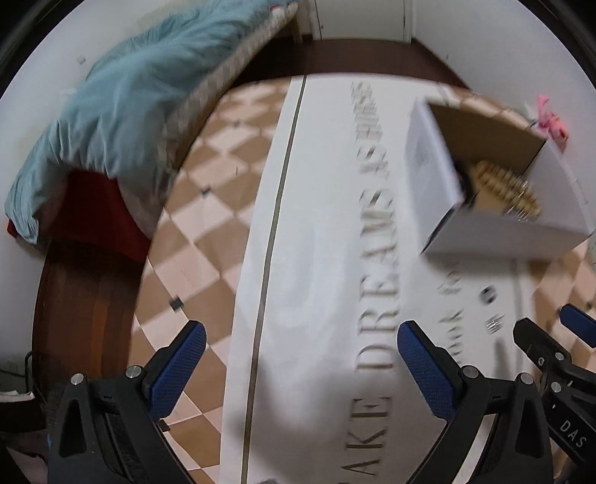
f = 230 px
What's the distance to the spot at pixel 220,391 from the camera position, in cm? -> 14.7 centimeters
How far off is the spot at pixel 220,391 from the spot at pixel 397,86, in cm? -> 44.1 centimeters
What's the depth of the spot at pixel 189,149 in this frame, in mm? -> 431 millimeters
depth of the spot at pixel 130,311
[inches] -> 27.1 inches
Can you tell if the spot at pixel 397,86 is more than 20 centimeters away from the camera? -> yes
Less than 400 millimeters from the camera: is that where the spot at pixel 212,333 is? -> yes
